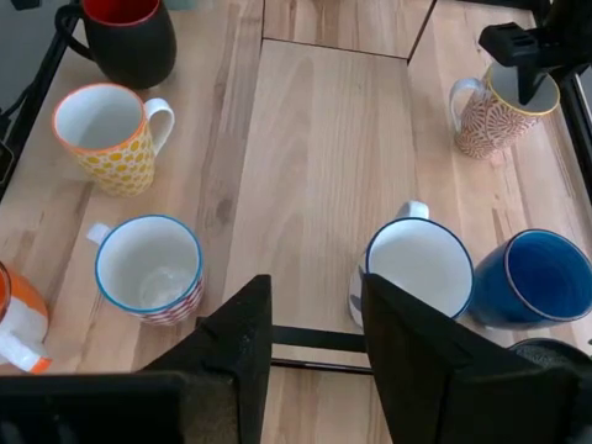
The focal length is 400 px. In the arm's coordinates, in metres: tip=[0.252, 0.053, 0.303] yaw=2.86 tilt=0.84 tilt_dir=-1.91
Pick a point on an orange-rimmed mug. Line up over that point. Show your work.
Orange-rimmed mug: at (101, 112)
Spot straight below the gripper: (268, 391)
Error right in the picture ≈ -0.181 m
Error up in the picture ≈ 0.256 m
Picture right, in the arm's axes = (cos(yaw), sin(yaw)) = (cos(2.86), sin(2.86)) = (-0.961, 0.278)
Picture up, in the arm's axes = (-sin(yaw), cos(yaw)) = (-0.278, -0.961)
Move = error right * picture right + error up * picture up = -0.181 * (-0.961, 0.278) + 0.256 * (-0.278, -0.961) = (0.103, -0.296) m
New position = tip + move = (0.252, 0.053) + (0.103, -0.296) = (0.355, -0.243) m
Distance to move = sqrt(0.103^2 + (-0.296)^2) = 0.313 m
Lined up already (within 0.02 m)? 0.313 >= 0.02, so no
